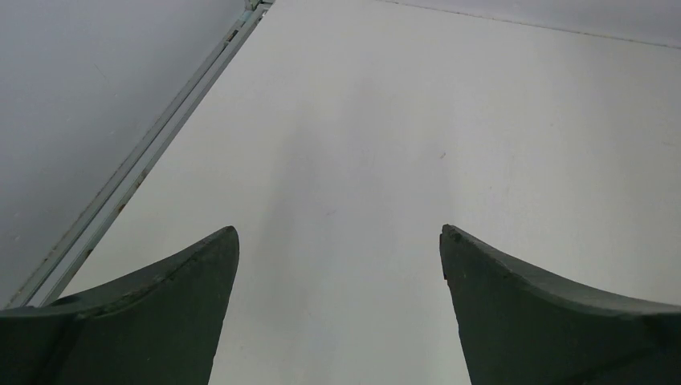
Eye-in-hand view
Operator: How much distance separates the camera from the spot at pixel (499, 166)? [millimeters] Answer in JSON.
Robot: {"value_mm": 308}
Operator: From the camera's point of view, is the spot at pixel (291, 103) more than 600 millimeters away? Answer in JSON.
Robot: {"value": false}
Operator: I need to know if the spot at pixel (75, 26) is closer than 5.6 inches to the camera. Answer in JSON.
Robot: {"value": false}
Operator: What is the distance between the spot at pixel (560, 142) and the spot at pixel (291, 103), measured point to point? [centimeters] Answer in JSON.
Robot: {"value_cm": 26.4}
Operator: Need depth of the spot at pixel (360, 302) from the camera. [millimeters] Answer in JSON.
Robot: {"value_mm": 238}
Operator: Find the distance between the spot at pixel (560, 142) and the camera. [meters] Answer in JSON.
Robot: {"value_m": 0.326}
